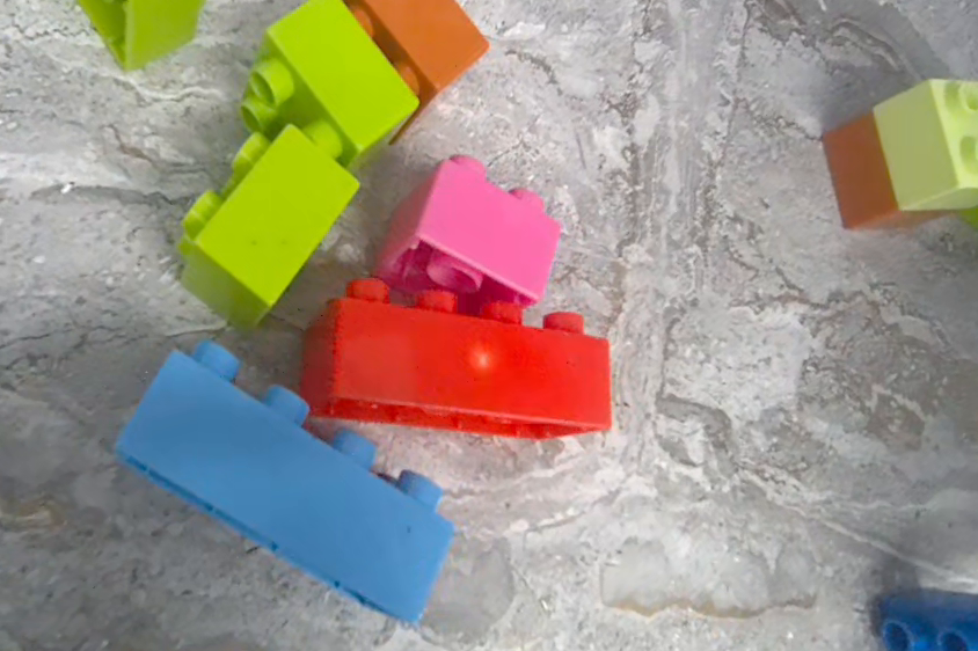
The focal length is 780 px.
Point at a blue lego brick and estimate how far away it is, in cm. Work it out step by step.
Position in the image: (230, 450)
Edges: (147, 390), (441, 566)
Apparent span = sqrt((441 - 147)**2 + (566 - 390)**2) = 343 px
Physical span ~ 6.3 cm
Depth = focal length * physical span / apparent span = 780 * 6.3 / 343 = 14.3 cm
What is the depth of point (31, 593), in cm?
15.4
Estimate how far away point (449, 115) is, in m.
0.212
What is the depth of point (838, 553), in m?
0.223
